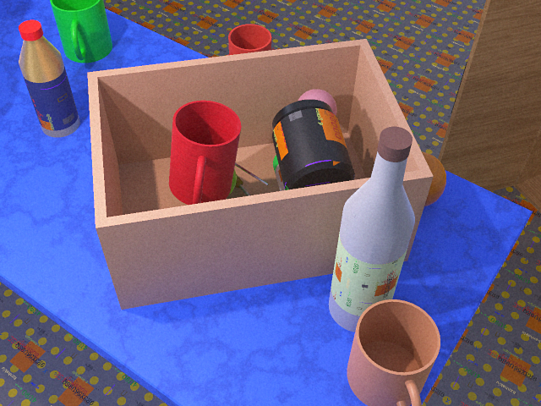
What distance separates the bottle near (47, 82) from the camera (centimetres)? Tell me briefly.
Relative to the camera, the bottle near (47, 82) sits at a depth of 94.3 centimeters.
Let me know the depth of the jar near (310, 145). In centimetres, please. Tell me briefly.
The jar near (310, 145) has a depth from the camera of 79.8 centimeters.
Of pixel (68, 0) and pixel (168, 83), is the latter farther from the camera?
Nope.
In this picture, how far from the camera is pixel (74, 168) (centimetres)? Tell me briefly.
From the lens, pixel (74, 168) is about 98.5 centimeters away.
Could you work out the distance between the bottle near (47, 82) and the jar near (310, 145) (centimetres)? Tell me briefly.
Between the bottle near (47, 82) and the jar near (310, 145), the distance is 40.7 centimeters.
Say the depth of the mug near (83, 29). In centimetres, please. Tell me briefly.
The z-distance from the camera to the mug near (83, 29) is 108.9 centimeters.
